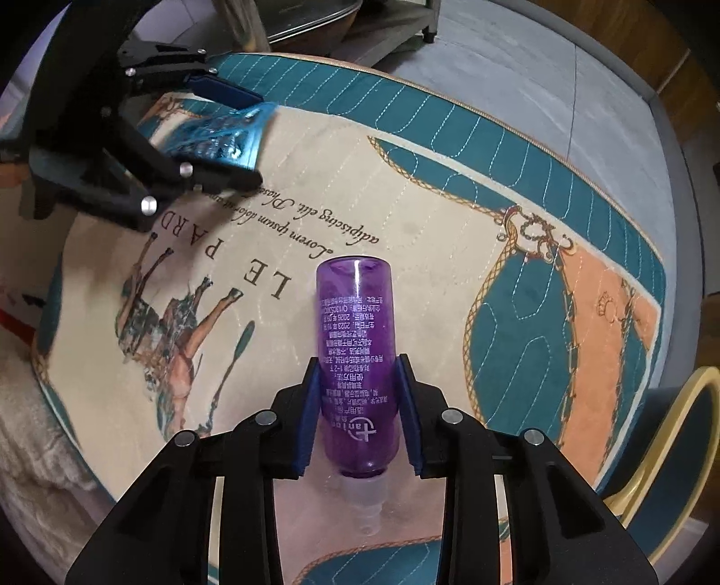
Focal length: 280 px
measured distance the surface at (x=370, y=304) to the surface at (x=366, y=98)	148 mm
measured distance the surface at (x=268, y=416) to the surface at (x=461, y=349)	93 mm
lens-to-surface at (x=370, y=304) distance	99 mm
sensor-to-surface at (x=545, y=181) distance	136 mm
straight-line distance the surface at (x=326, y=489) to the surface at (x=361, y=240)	130 mm
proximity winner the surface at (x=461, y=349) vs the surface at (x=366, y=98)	The surface at (x=461, y=349)
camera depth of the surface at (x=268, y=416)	76 mm
